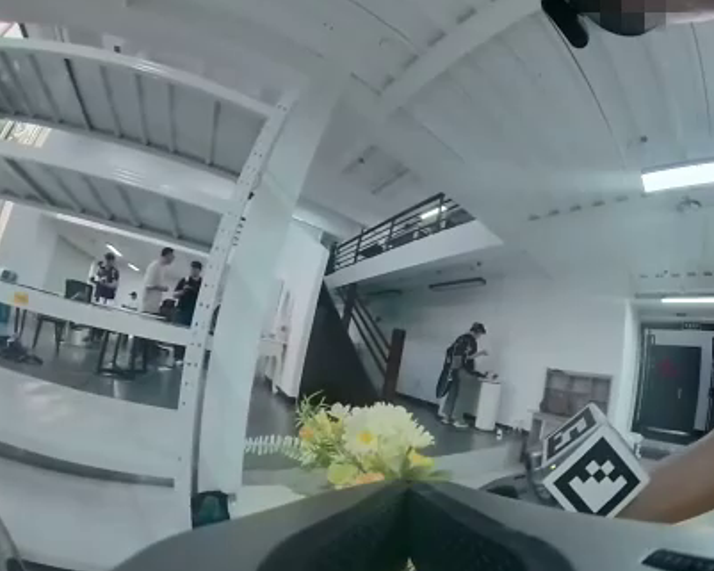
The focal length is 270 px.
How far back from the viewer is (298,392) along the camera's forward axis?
10.798 ft

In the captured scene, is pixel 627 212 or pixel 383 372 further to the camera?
pixel 383 372

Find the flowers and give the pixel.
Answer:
(358,436)

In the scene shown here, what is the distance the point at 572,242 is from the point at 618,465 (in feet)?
11.87

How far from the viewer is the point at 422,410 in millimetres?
4061

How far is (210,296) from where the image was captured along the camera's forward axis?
825 mm

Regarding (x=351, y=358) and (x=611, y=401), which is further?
(x=351, y=358)

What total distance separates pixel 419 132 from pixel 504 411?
370.9 cm

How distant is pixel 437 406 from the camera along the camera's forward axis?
4.37 m

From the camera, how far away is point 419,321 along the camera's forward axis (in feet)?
17.70

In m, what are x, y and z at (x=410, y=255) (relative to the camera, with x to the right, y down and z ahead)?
(0.865, -0.514, 4.413)

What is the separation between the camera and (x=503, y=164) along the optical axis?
2.14 meters

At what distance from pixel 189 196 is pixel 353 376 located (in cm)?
396.7

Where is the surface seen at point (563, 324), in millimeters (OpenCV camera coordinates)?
(2809, 441, 2975)

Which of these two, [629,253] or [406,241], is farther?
[406,241]

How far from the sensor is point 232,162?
1385 mm

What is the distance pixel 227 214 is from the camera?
877 millimetres

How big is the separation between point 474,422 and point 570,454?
4142 mm
